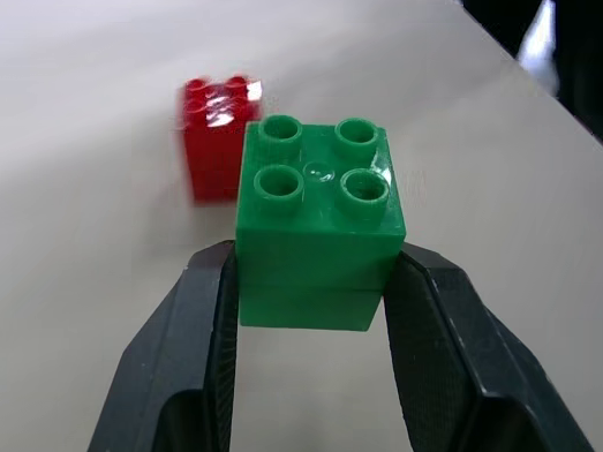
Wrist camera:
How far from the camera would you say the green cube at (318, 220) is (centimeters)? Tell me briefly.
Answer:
Along the camera's viewing axis, the green cube at (318, 220) is 8.8cm out.
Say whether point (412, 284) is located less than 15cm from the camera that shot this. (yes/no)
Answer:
yes
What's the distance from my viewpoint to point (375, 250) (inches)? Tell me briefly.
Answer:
Point (375, 250) is at a depth of 3.5in.
